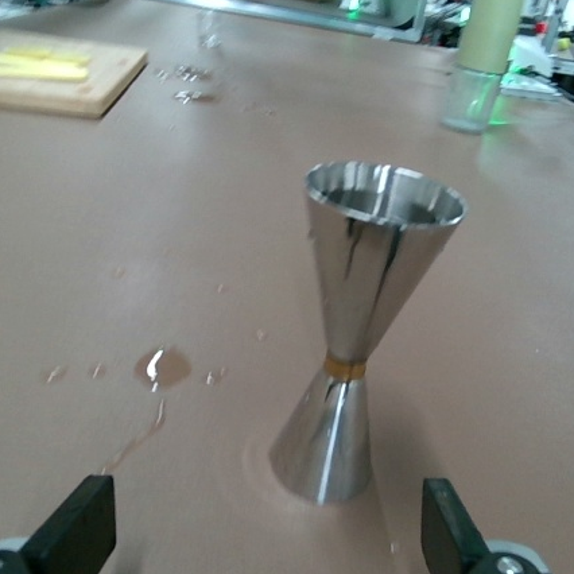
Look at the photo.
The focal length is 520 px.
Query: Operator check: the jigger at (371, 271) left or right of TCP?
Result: Right
